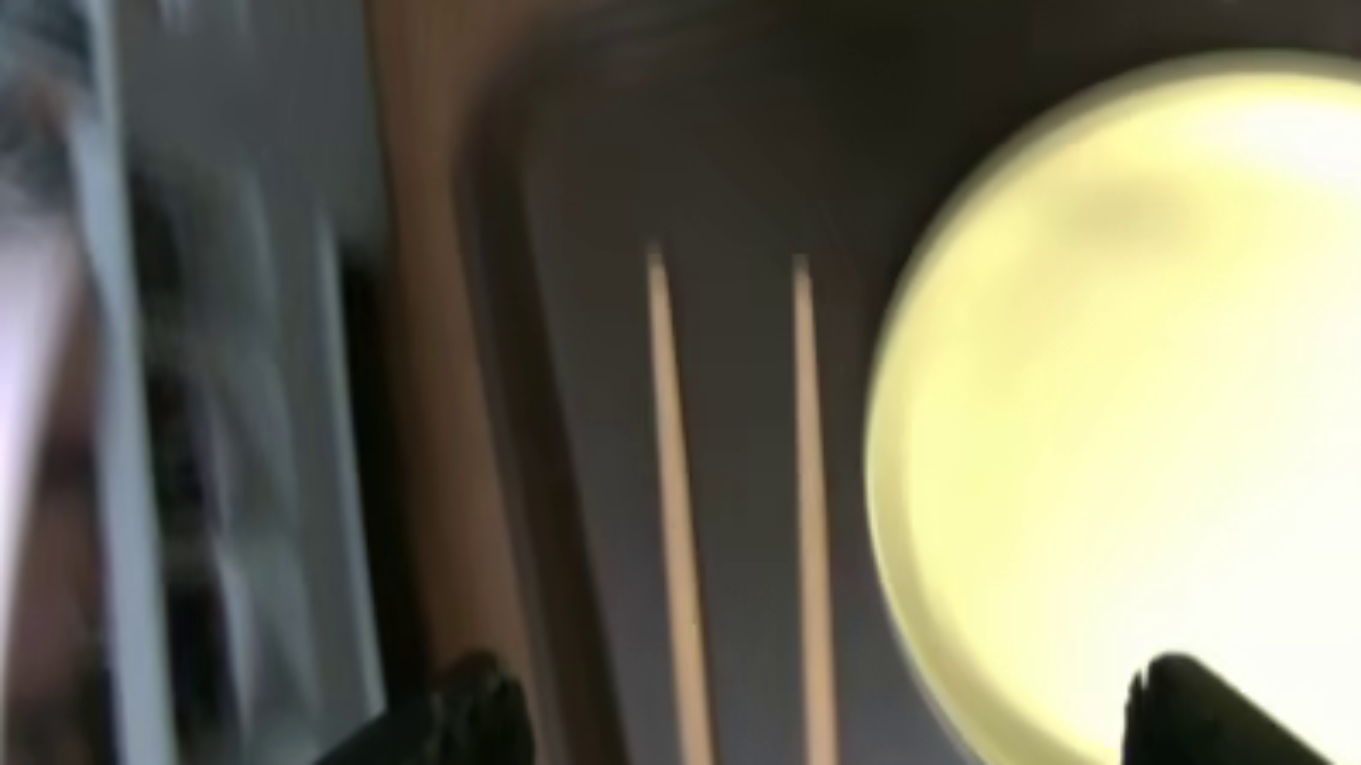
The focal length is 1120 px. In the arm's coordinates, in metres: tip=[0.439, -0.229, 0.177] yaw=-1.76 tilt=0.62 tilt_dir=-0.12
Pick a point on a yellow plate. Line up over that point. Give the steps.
Yellow plate: at (1294, 440)
Going straight down, the gripper lands at: (842, 584)
Error right in the image ≈ 0.109 m
Error up in the image ≈ 0.034 m
Image right, in the arm's axes = (cos(yaw), sin(yaw)) = (cos(-1.76), sin(-1.76)) = (-0.188, -0.982)
Image up, in the arm's axes = (-sin(yaw), cos(yaw)) = (0.982, -0.188)
Move = error right * image right + error up * image up = 0.109 * (-0.188, -0.982) + 0.034 * (0.982, -0.188) = (0.013, -0.113) m
Goal = tip + move = (0.439, -0.229) + (0.013, -0.113) = (0.452, -0.342) m
Length of the move = sqrt(0.013^2 + (-0.113)^2) = 0.114 m
Already lined up (within 0.02 m)? 0.114 >= 0.02, so no
